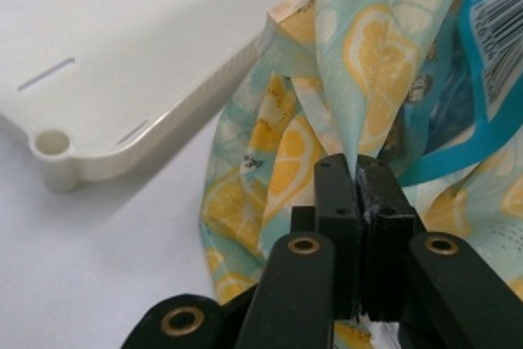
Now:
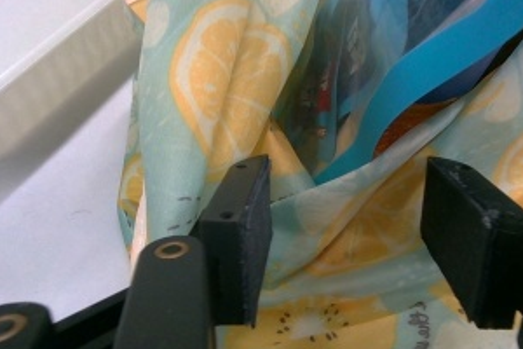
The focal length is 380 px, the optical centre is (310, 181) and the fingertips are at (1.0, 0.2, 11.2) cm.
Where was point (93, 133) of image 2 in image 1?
[182, 162]
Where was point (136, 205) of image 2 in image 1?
[215, 219]
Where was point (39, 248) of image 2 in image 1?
[145, 244]
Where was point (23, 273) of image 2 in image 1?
[135, 261]
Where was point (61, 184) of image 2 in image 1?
[161, 197]
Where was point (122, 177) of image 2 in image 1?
[205, 196]
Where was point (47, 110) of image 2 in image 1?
[157, 143]
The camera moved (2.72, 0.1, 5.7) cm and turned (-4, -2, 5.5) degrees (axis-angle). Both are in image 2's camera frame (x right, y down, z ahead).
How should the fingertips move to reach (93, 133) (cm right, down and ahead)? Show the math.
Same point in image 1: (182, 162)
Lens distortion: small
Corrected for the turn = (182, 162) rotated by (4, 2, -5.5) degrees = (194, 147)
Disparity in x = 194 - 93 = 101 px
Pixels from centre = 194 - 310 = -116 px
Depth = (focal length * move right - pixels from centre * move ahead) / disparity = (380 * 2.72 - (-116) * 5.7) / 101 = (1033.6 - (-661.2)) / 101 = 1694.8 / 101 = 16.8 cm
Right of the camera = (x - centre x) * depth / focal length = (93 - 310) * 16.8 / 380 = -9.6 cm
Down from the camera = (y - centre y) * depth / focal length = (133 - 181) * 16.8 / 380 = -2.1 cm
Offset = (right, down, depth) - fingertips = (-9.6, -2.1, 16.8) - (1.0, 0.2, 11.2) = (-10.6, -2.3, 5.6) cm
Would the fingertips close on that exact spot? no
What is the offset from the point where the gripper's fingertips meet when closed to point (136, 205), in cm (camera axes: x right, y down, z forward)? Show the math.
Same point in image 1: (215, 219)
Lens distortion: small
Corrected for the turn = (215, 219) rotated by (4, 2, -5.5) degrees = (232, 200)
Disparity in x = 232 - 136 = 96 px
Pixels from centre = 232 - 310 = -78 px
Depth = (focal length * move right - pixels from centre * move ahead) / disparity = (380 * 2.72 - (-78) * 5.7) / 96 = (1033.6 - (-444.6)) / 96 = 1478.2 / 96 = 15.4 cm
Right of the camera = (x - centre x) * depth / focal length = (136 - 310) * 15.4 / 380 = -7.1 cm
Down from the camera = (y - centre y) * depth / focal length = (205 - 181) * 15.4 / 380 = 1.0 cm
Offset = (right, down, depth) - fingertips = (-7.1, 1.0, 15.4) - (1.0, 0.2, 11.2) = (-8.1, 0.8, 4.2) cm
Would the fingertips close on that exact spot? no
